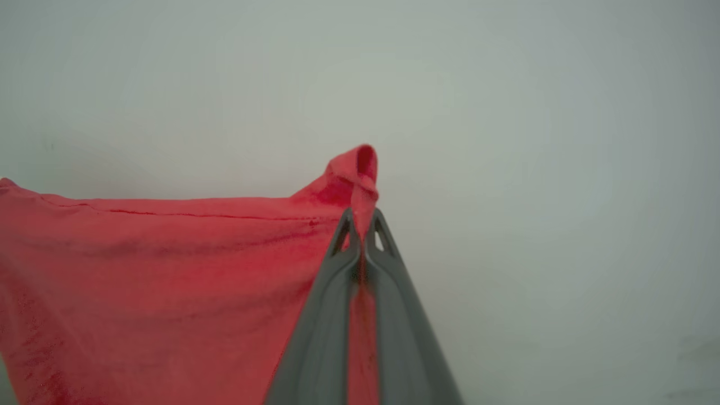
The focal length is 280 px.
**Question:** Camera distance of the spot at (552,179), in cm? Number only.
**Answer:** 21.8

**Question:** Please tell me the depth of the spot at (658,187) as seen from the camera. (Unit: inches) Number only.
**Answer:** 8.1

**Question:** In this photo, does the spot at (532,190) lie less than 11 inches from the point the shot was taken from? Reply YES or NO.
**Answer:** YES.

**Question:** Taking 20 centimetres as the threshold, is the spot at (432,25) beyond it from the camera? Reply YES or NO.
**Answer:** YES.

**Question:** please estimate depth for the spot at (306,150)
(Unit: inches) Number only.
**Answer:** 9.4

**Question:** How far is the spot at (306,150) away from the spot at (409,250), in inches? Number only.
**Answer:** 5.4

